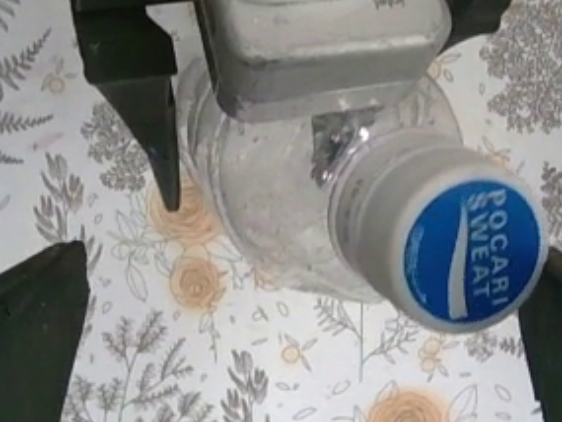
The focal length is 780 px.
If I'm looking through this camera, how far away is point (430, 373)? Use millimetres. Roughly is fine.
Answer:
430 millimetres
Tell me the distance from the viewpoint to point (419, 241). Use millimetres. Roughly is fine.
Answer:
122 millimetres
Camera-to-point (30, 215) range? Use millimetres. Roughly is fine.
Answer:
406 millimetres
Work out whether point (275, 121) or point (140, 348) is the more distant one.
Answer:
point (140, 348)
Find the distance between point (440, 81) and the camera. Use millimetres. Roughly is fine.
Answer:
401 millimetres
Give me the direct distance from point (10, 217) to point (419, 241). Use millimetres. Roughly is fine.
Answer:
326 millimetres
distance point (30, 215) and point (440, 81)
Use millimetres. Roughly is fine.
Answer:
224 millimetres
